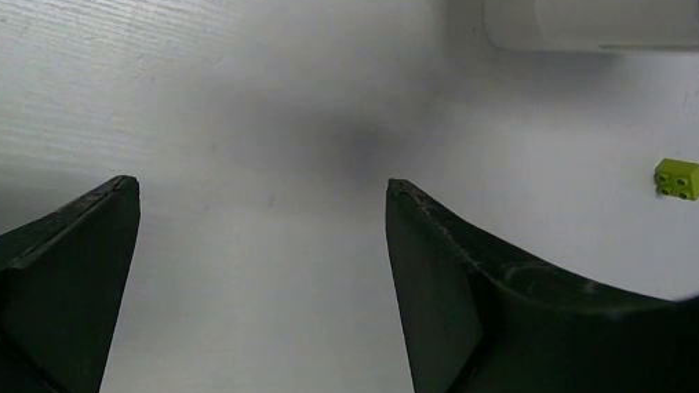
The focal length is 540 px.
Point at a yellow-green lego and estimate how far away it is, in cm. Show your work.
Location: (677, 178)
Opposite edges: (677, 197), (682, 161)
Size in the image = sqrt((682 - 677)^2 + (197 - 161)^2) = 36 px
Physical size: about 3.5 cm
Depth = focal length * physical size / size in the image = 540 * 3.5 / 36 = 52.5 cm
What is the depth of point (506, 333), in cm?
7.0
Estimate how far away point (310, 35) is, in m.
0.305
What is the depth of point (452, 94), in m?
0.369
